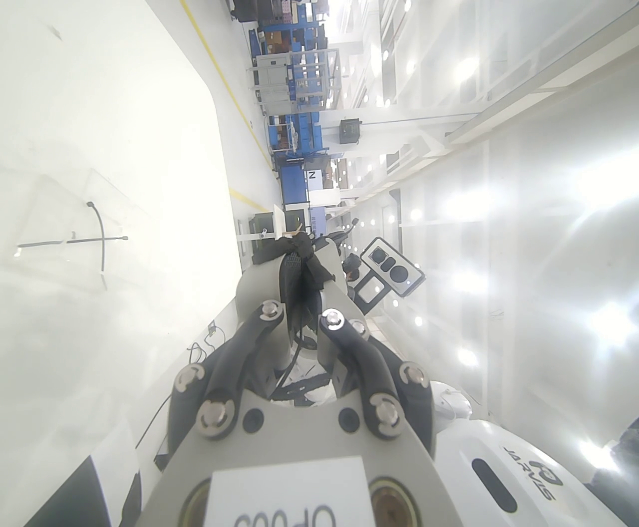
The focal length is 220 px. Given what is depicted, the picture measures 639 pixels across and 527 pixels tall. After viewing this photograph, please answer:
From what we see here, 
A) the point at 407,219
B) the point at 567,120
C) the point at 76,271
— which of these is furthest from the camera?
the point at 407,219

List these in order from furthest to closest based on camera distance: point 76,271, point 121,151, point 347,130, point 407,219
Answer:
point 407,219 → point 347,130 → point 121,151 → point 76,271

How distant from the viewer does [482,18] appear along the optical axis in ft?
13.228

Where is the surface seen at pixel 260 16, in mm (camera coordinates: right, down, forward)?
(-759, -3998, 3631)

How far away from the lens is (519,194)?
12.540ft

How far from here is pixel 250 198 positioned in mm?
3539

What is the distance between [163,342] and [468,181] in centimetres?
593.4

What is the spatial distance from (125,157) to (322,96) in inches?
233.29

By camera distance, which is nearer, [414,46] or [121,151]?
[121,151]

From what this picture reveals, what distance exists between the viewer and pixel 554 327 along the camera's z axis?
134.29 inches

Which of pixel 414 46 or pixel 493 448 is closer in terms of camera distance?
pixel 493 448

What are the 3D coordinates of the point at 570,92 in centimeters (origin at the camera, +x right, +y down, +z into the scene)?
(387.0, -249.4, 326.6)

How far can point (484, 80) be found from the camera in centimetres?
412.1

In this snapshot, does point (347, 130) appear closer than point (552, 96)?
No

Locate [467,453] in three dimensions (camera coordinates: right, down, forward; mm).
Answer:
(278, 333, 386)

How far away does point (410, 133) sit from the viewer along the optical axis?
549.1 centimetres

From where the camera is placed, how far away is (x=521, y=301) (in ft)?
12.538

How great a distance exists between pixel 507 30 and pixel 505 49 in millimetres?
271

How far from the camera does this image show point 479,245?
4.474m

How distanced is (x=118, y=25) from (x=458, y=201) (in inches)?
233.11

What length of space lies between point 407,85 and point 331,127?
6.602 feet

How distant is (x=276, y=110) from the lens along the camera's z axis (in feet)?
16.345

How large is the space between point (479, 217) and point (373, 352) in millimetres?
5636
